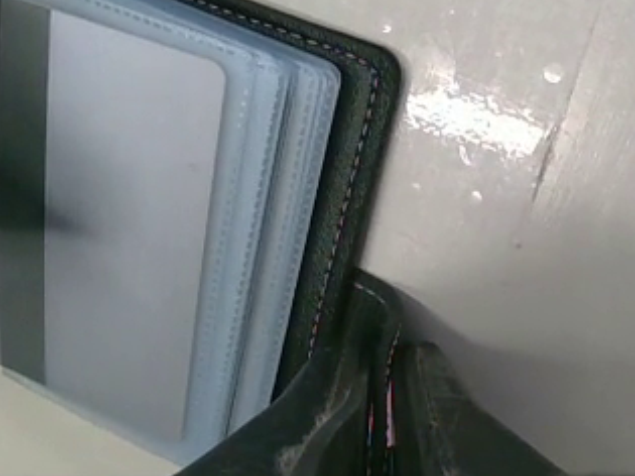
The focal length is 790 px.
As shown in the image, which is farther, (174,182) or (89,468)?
(89,468)

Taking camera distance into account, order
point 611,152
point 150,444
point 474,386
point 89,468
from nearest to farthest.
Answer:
point 611,152 < point 474,386 < point 150,444 < point 89,468

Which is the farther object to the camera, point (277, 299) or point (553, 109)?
point (277, 299)

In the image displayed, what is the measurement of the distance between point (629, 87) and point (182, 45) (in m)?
0.078

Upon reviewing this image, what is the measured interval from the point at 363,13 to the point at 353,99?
15mm

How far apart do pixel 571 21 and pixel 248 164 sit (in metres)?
0.061

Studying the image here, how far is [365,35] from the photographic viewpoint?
13.7 centimetres

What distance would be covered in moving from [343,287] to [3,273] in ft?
0.268

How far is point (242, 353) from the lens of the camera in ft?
0.534

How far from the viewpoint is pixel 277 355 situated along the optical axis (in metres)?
0.160

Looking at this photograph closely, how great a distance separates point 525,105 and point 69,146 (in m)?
0.090

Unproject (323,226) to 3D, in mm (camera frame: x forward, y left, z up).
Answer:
(148, -1, 2)

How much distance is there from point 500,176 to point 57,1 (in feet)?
0.295

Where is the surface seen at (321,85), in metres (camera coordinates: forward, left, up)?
(0.138, -0.001, 0.026)

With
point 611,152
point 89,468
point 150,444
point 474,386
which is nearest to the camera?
point 611,152

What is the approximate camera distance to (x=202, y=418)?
0.562 ft

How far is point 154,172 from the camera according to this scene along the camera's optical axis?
6.10 inches

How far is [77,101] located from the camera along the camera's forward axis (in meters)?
0.158

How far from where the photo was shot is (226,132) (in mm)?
145

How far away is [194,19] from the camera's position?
14.8 cm

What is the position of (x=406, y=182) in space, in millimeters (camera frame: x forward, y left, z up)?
(141, -16, 10)

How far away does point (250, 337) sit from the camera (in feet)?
0.526

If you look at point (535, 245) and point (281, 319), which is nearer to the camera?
point (535, 245)
